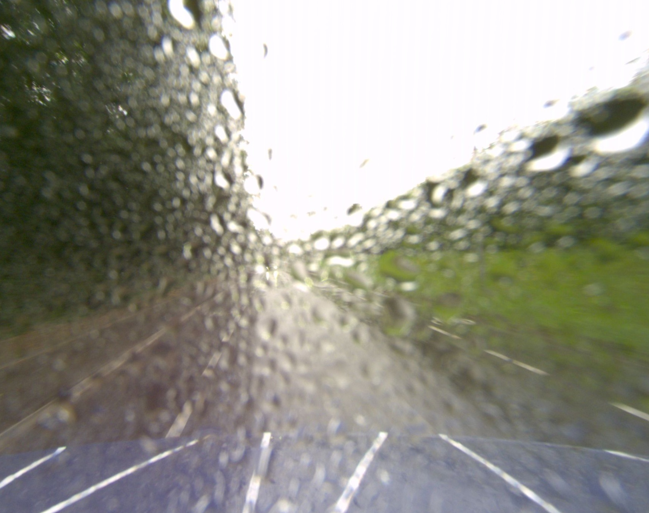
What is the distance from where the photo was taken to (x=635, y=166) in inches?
340

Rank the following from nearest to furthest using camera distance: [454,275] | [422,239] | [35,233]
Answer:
[35,233], [454,275], [422,239]

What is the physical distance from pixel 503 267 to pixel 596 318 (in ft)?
14.2

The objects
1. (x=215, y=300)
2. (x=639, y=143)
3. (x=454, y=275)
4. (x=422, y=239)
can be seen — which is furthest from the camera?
(x=422, y=239)

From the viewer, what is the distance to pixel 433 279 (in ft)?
44.3

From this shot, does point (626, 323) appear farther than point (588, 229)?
No

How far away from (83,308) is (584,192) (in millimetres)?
13610

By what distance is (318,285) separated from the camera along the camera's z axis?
20093 millimetres

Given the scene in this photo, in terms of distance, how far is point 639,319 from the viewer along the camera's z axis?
6.36 m

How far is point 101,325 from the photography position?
7.72 meters

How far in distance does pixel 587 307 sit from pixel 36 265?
1123 centimetres

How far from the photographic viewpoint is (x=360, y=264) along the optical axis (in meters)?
25.6

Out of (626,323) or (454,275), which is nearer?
(626,323)

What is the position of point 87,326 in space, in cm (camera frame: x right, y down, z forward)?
(-589, 173, 758)

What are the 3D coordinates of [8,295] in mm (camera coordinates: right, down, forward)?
(-6021, 742, 5592)

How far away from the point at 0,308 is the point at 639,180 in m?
12.9

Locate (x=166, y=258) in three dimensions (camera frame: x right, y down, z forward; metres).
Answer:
(-7.49, 0.07, 14.99)

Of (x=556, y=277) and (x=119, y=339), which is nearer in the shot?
(x=119, y=339)

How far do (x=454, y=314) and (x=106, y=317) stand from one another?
9.38 m

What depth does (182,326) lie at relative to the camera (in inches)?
332

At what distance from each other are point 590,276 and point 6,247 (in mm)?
11518

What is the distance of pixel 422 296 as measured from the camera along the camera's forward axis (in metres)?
11.7

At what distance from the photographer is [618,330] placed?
6.29 metres
